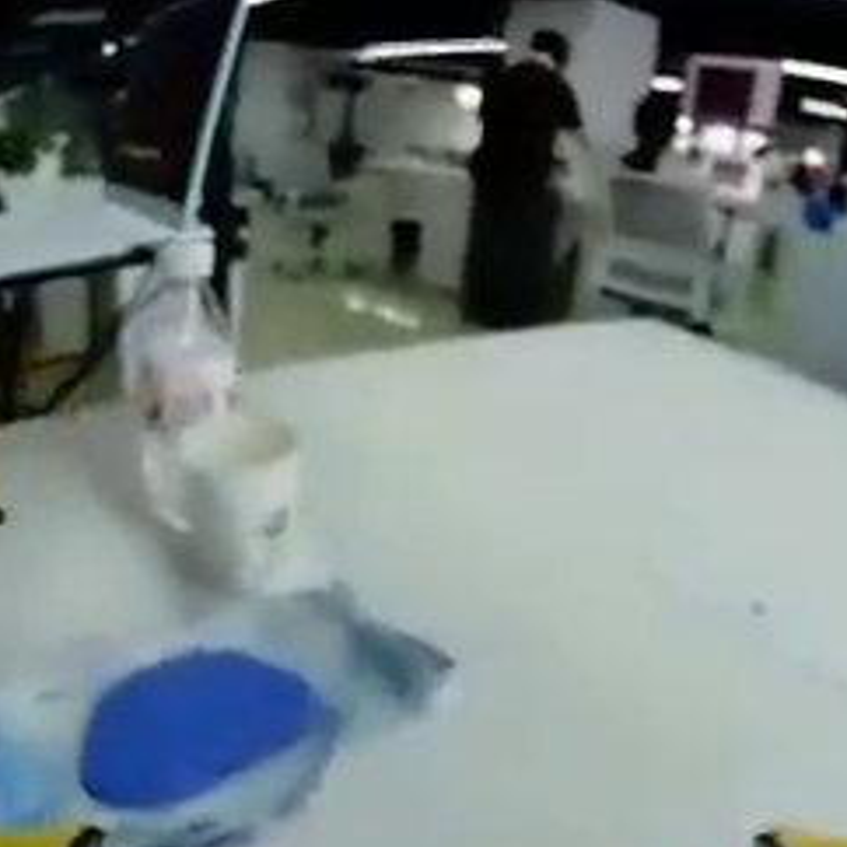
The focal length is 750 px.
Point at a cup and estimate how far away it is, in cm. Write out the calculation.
Location: (222, 526)
Endpoints: (187, 498), (295, 498)
Size in pixels = 295 - 187 = 108 px
Actual size: about 5.7 cm
Distance = focal length * actual size / size in pixels = 750 * 5.7 / 108 = 39.6 cm
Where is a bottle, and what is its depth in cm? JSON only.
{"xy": [176, 327], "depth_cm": 40.2}
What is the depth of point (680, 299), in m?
2.675
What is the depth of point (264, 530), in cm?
38.4
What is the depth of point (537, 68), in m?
3.160
